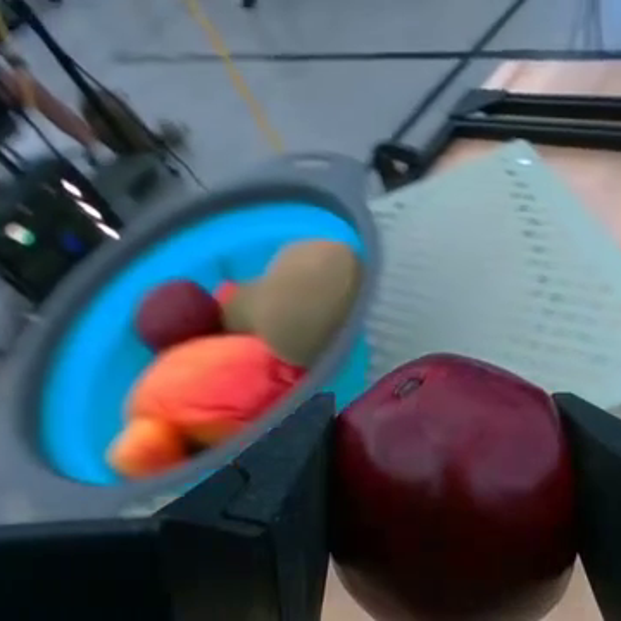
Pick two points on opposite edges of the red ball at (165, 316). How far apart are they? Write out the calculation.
Real size ≈ 4.5 cm
Opposite edges: (135, 326), (216, 300)
Size in pixels = sqrt((216 - 135)^2 + (326 - 300)^2) = 85 px
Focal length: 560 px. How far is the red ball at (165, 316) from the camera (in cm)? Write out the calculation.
Distance = focal length * real size / size in pixels = 560 * 4.5 / 85 = 29.6 cm
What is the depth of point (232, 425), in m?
0.246
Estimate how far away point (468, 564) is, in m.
0.082
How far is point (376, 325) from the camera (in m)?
0.333
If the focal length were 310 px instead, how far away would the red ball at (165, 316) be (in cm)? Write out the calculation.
Distance = focal length * real size / size in pixels = 310 * 4.5 / 85 = 16.4 cm
